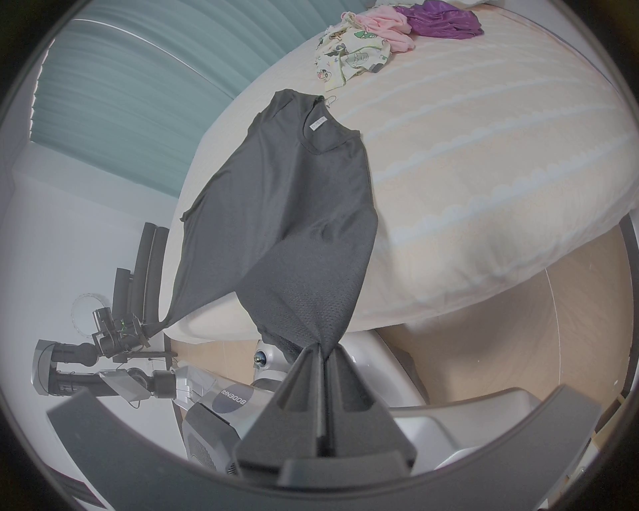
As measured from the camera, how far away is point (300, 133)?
0.913 ft

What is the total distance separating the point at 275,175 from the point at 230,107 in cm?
116.9

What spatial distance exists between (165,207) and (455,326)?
118.44 inches

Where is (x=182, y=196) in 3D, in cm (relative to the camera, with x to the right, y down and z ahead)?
(-77.6, -33.2, 79.6)

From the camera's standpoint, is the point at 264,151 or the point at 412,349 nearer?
the point at 264,151

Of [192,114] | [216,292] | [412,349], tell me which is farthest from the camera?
[192,114]

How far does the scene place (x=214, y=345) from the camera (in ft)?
3.508

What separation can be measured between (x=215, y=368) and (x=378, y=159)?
1494 millimetres

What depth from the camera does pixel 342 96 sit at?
256 mm

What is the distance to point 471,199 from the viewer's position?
0.125 meters

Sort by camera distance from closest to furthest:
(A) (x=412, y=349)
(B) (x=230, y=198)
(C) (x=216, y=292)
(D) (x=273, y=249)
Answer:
(D) (x=273, y=249) < (C) (x=216, y=292) < (B) (x=230, y=198) < (A) (x=412, y=349)

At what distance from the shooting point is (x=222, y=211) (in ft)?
1.223

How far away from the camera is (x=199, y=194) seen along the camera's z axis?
0.508 meters

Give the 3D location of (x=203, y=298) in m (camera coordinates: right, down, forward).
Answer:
(-0.247, 0.094, 0.322)

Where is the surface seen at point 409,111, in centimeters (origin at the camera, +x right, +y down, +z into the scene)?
(12.5, -19.8, 17.8)

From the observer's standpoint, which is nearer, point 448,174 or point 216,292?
point 448,174

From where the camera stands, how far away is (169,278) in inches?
22.97

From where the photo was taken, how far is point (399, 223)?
0.525 ft

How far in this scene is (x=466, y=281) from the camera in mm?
129

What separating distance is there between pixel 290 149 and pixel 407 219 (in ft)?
0.800

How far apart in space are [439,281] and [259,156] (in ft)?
1.314

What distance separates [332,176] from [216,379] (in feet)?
1.383

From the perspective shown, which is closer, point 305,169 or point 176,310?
point 305,169
